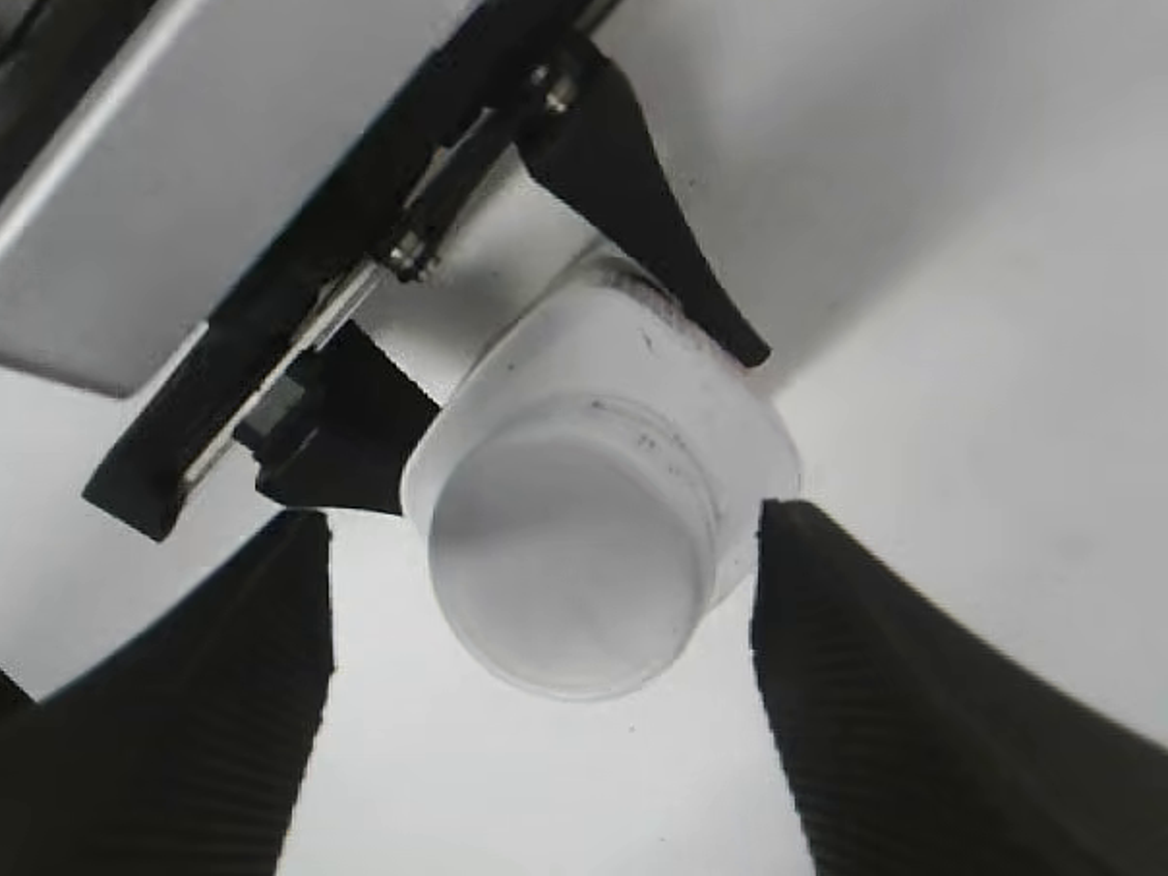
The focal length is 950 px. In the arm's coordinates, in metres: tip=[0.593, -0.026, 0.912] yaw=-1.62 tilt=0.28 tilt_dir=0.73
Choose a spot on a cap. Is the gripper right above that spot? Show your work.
Cap: pixel (577, 550)
Where the gripper would land: (552, 558)
Offset right in the picture ≈ 0.003 m
Offset up in the picture ≈ 0.001 m
Picture right, in the arm's axes = (cos(yaw), sin(yaw)) = (cos(-1.62), sin(-1.62)) = (-0.049, -0.999)
Picture up, in the arm's axes = (-sin(yaw), cos(yaw)) = (0.999, -0.049)
Move = offset right · picture right + offset up · picture up = 0.003 · (-0.049, -0.999) + 0.001 · (0.999, -0.049) = (0.001, -0.003) m
Target = tip + move = (0.593, -0.026) + (0.001, -0.003) = (0.594, -0.029) m
Distance to move = √(0.001² + (-0.003)²) = 0.003 m
Lined up (within 0.02 m)? 0.003 < 0.02, so yes
